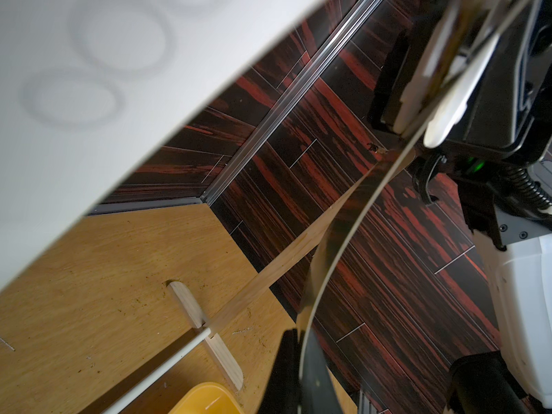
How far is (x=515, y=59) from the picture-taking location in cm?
10.0

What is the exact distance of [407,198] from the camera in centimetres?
55.0

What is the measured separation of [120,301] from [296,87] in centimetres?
57.3

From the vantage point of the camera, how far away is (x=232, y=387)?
1.346 feet

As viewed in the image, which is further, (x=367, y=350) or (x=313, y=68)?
(x=313, y=68)

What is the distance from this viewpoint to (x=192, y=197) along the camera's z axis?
0.711m

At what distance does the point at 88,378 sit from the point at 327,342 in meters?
0.558

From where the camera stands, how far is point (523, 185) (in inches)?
6.24

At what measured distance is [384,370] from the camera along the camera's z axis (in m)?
0.067

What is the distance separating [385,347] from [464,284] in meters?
0.254

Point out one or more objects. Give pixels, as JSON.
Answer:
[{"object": "card", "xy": [324, 258]}]

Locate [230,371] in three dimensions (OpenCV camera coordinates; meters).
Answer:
(-0.079, 0.276, 0.420)

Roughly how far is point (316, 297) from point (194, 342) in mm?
406

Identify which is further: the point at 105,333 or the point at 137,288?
the point at 137,288

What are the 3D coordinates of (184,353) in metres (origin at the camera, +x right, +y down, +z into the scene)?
(-0.143, 0.217, 0.379)

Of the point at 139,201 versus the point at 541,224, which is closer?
the point at 541,224

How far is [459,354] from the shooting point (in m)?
0.541

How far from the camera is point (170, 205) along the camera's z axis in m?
0.619
